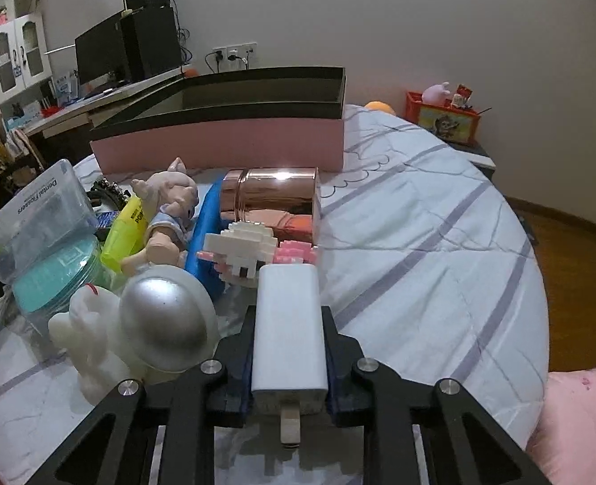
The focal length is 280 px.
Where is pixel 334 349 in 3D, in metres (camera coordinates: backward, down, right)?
(-0.087, 0.036, 0.012)

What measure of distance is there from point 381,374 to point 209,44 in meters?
1.58

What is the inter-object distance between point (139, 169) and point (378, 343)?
0.28m

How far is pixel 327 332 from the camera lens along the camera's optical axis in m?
0.10

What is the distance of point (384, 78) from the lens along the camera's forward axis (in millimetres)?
1107

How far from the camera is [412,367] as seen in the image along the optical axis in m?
0.10

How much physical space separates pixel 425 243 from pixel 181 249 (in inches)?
5.58

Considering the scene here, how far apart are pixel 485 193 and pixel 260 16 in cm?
135.1

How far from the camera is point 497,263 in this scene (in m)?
0.14

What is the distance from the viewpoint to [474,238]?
15.7 centimetres

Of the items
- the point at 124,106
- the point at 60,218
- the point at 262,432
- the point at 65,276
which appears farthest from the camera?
the point at 124,106

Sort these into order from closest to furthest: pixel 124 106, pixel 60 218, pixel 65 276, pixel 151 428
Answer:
pixel 151 428
pixel 65 276
pixel 60 218
pixel 124 106

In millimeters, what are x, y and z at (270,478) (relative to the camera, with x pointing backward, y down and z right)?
(-72, 84, -9)

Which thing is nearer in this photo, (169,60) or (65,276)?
(65,276)

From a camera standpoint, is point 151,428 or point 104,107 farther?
point 104,107

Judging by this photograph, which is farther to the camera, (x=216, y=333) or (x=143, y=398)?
(x=216, y=333)

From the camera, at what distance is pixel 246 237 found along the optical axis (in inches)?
4.80

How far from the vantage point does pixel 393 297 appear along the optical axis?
13.0cm

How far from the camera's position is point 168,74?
3.385ft

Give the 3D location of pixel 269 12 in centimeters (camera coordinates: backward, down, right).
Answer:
(-96.7, -109.2, -11.9)

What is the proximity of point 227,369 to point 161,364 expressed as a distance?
0.112 ft

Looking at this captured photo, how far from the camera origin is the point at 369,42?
1.00 m
